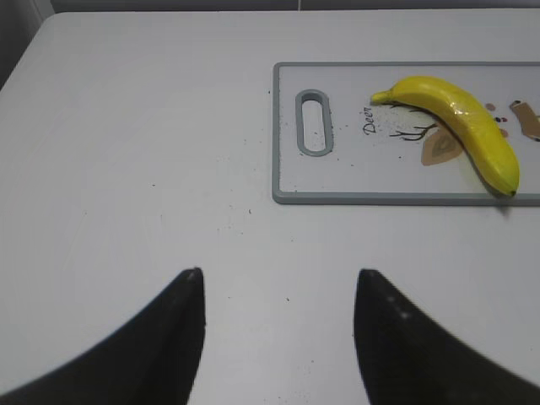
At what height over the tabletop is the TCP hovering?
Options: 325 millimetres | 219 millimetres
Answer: 219 millimetres
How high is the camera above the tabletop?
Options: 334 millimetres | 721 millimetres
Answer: 334 millimetres
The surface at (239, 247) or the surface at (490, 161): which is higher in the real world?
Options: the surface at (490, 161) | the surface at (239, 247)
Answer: the surface at (490, 161)
